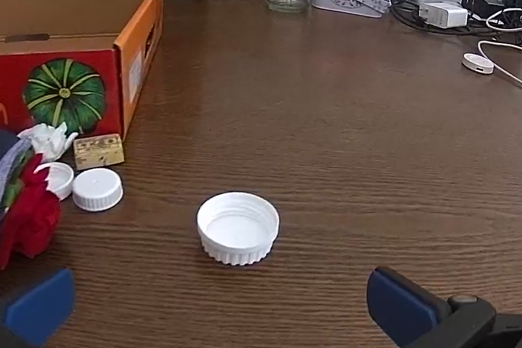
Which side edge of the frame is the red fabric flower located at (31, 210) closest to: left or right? left
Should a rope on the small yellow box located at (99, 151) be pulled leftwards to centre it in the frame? no
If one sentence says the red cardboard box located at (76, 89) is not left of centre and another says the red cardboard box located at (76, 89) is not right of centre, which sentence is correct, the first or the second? the second
